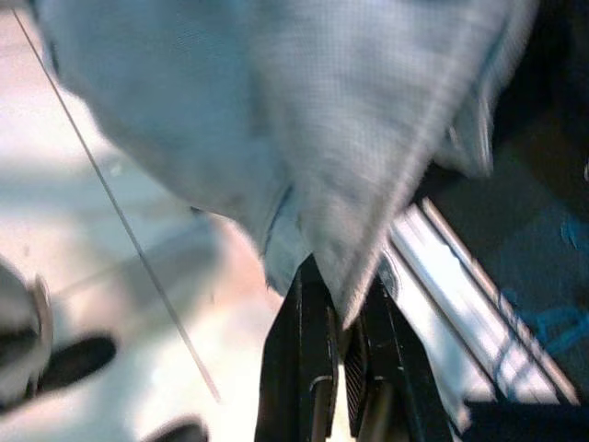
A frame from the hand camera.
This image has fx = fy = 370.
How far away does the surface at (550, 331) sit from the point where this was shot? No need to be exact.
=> Looks like 0.82 meters.
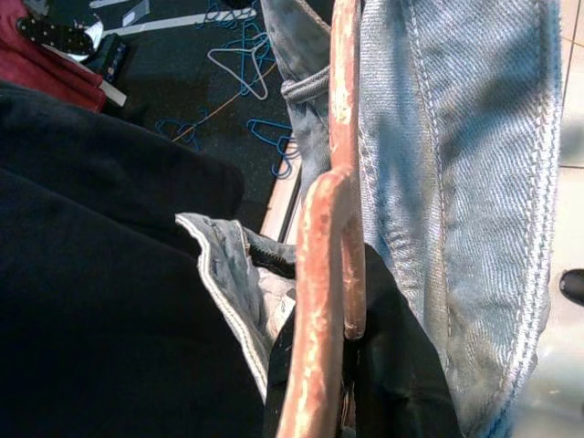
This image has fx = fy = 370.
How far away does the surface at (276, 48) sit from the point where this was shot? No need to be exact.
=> Looks like 0.18 meters.
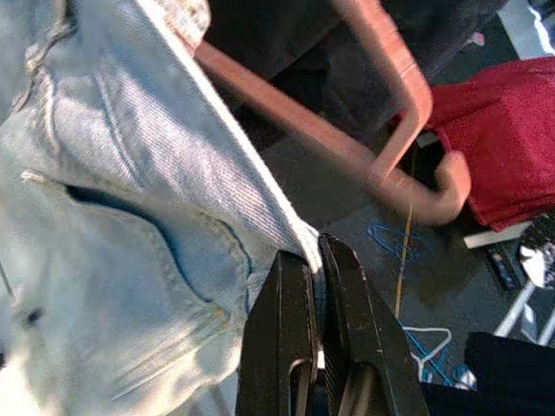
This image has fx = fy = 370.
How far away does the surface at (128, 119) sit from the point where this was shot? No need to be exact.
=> Looks like 0.11 meters.
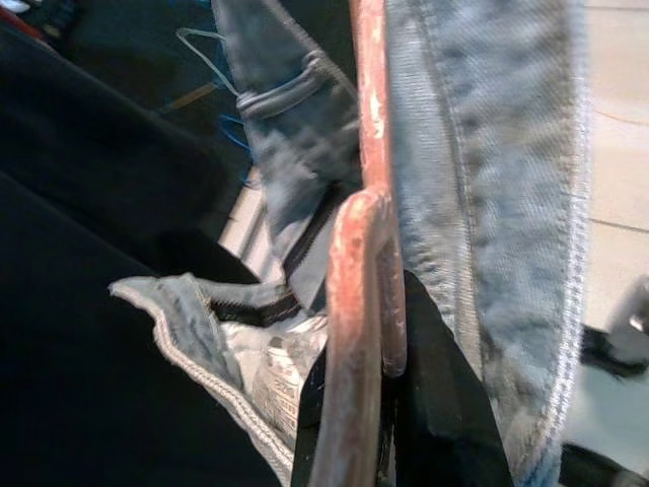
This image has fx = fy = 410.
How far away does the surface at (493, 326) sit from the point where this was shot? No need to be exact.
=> Looks like 0.10 meters.
